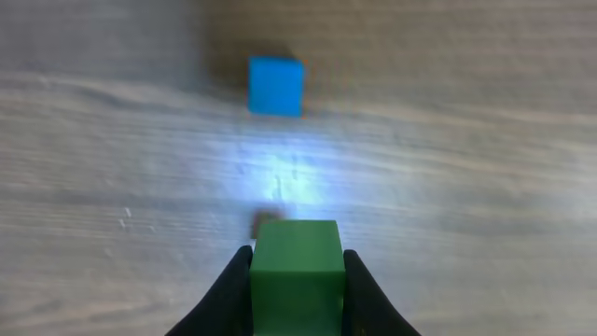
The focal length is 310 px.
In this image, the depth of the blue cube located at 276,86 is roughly 15.3 centimeters.
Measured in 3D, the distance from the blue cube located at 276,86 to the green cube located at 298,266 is 10.0 centimeters.
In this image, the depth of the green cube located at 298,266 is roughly 7.9 centimeters.
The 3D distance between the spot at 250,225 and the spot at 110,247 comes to 9.9 centimeters.
